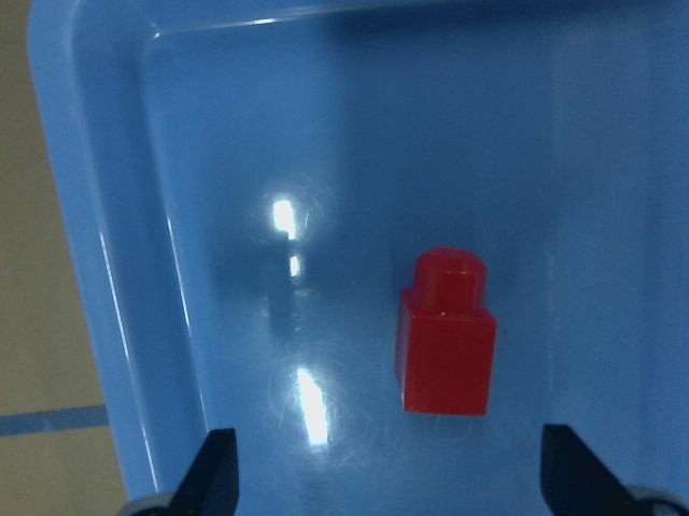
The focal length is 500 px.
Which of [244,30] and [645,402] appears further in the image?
[645,402]

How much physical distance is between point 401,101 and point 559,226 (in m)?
0.080

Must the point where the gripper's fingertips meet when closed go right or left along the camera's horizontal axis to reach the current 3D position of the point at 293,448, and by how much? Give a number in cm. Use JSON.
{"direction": "left", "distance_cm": 3.6}

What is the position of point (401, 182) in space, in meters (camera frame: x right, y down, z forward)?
(0.021, -0.031, 0.195)

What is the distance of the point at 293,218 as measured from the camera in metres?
0.197

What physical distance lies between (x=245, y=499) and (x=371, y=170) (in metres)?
0.157

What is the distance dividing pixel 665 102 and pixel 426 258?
0.108 meters

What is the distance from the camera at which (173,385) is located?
0.650 ft

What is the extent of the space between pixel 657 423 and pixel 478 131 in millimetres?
149

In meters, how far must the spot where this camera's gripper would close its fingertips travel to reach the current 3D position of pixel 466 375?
0.038

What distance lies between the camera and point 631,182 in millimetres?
195

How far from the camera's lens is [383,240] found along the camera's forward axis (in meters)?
0.201

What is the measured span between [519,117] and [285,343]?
129mm

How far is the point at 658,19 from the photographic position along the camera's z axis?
180mm

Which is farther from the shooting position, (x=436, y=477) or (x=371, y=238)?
(x=436, y=477)

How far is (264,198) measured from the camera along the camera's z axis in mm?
195

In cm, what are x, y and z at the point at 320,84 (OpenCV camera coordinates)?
(-1.0, -6.6, 18.6)

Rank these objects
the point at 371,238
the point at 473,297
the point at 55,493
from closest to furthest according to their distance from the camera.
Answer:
the point at 473,297 → the point at 371,238 → the point at 55,493

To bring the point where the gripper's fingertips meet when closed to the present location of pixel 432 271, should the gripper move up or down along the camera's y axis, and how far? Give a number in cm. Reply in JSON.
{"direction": "up", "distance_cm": 5.3}

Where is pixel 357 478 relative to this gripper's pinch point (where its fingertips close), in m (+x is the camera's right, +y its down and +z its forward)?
(-0.008, 0.041, 0.065)

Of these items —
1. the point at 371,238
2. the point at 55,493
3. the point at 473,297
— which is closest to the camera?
the point at 473,297

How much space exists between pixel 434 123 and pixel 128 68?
4.42 inches

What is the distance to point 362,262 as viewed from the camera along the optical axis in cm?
20.3

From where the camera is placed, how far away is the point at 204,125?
7.42 inches

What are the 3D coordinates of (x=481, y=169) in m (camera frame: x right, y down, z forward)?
(0.052, -0.035, 0.194)

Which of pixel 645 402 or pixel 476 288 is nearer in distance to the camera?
pixel 476 288

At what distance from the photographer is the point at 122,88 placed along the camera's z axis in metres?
0.174
